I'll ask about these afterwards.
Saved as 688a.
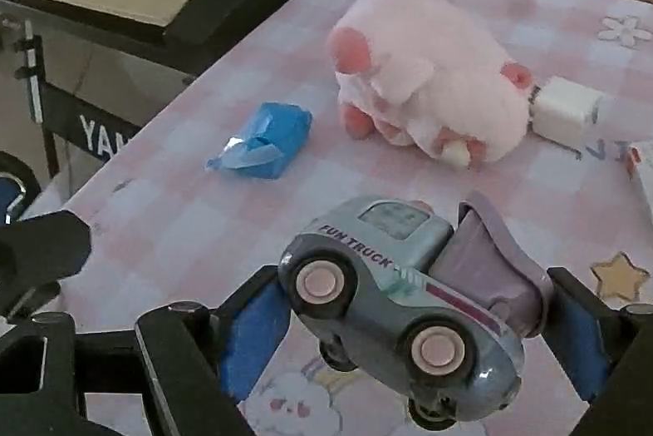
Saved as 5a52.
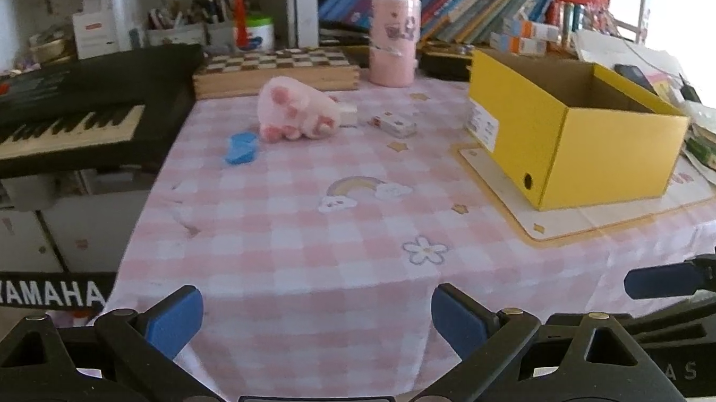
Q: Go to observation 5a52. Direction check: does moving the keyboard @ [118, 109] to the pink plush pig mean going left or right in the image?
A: right
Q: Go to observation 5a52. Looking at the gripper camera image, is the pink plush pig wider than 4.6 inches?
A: nope
